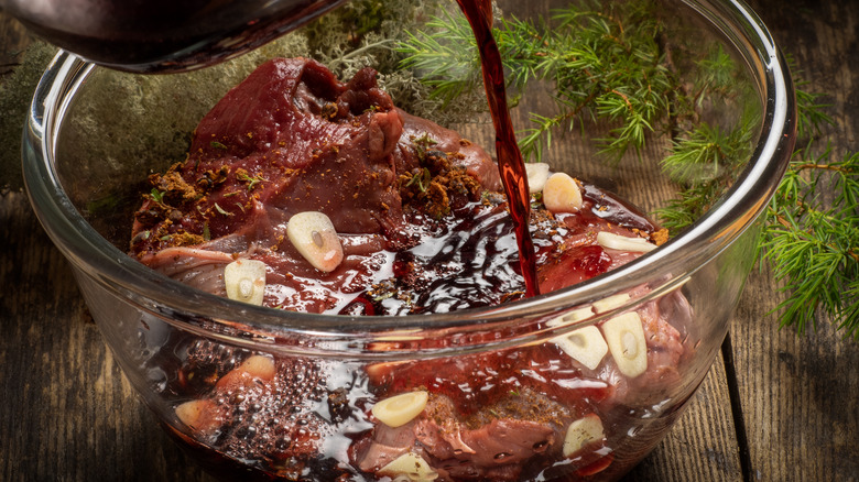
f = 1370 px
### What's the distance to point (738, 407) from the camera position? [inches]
21.8 in

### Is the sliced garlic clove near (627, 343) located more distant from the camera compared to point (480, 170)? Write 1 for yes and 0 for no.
0

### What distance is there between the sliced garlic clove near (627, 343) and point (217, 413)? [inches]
5.6 in

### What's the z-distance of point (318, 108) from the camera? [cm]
56.8 cm

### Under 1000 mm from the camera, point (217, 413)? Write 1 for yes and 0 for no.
1

